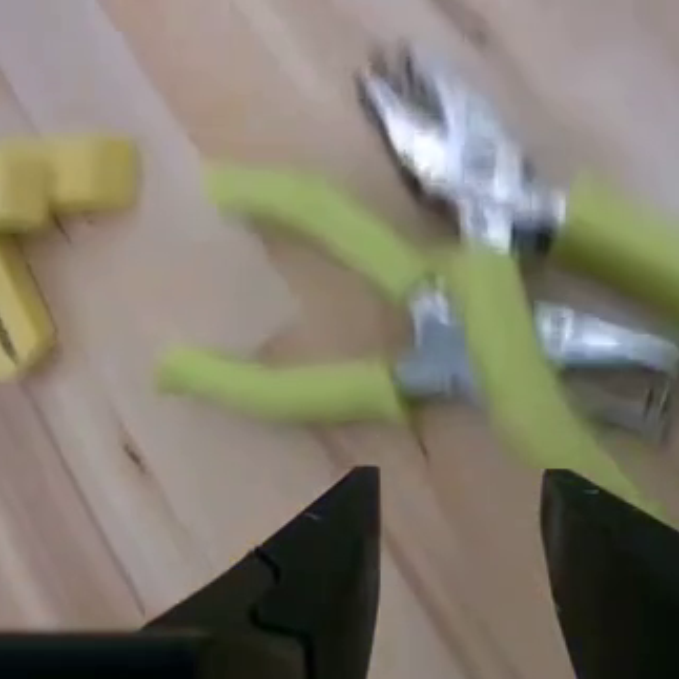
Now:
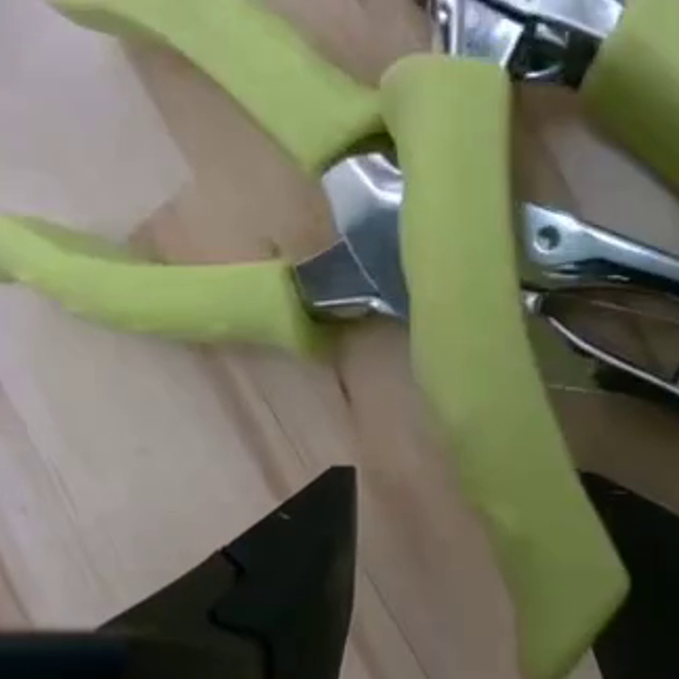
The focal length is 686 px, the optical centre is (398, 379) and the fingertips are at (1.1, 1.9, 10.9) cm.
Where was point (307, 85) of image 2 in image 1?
[394, 255]
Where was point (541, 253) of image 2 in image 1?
[553, 344]
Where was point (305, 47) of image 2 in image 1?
[391, 231]
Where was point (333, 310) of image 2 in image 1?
[418, 390]
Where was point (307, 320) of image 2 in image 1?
[401, 399]
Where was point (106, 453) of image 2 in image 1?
[238, 513]
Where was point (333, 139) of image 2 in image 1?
[414, 287]
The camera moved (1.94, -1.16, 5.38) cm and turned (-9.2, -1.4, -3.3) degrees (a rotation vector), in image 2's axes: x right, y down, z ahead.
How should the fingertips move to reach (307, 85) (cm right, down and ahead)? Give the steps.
Same point in image 1: (394, 255)
Lens distortion: small
Corrected for the turn = (394, 255) rotated by (9.2, 1.4, 3.3) degrees = (422, 137)
Disparity in x = 422 - 307 = 115 px
Pixels from centre = 422 - 398 = 24 px
Depth = (focal length · move right - pixels from centre · move ahead) / disparity = (686 · 1.94 - 24 · 5.38) / 115 = (1330.84 - 129.12) / 115 = 1201.72 / 115 = 10.4 cm
Right of the camera = (x - centre x) · depth / focal length = (307 - 398) · 10.4 / 686 = -1.4 cm
Down from the camera = (y - centre y) · depth / focal length = (85 - 379) · 10.4 / 686 = -4.5 cm
Offset = (right, down, depth) - fingertips = (-1.4, -4.5, 10.4) - (1.1, 1.9, 10.9) = (-2.5, -6.4, -0.5) cm
Would the fingertips close on that exact spot? no
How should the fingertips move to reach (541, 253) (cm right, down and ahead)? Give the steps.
Same point in image 1: (553, 344)
Lens distortion: small
Corrected for the turn = (553, 344) rotated by (9.2, 1.4, 3.3) degrees = (579, 241)
Disparity in x = 579 - 541 = 38 px
Pixels from centre = 579 - 398 = 181 px
Depth = (focal length · move right - pixels from centre · move ahead) / disparity = (686 · 1.94 - 181 · 5.38) / 38 = (1330.84 - 973.78) / 38 = 357.06 / 38 = 9.4 cm
Right of the camera = (x - centre x) · depth / focal length = (541 - 398) · 9.4 / 686 = 2.0 cm
Down from the camera = (y - centre y) · depth / focal length = (253 - 379) · 9.4 / 686 = -1.7 cm
Offset = (right, down, depth) - fingertips = (2.0, -1.7, 9.4) - (1.1, 1.9, 10.9) = (0.9, -3.6, -1.5) cm
Would the fingertips close on that exact spot? no
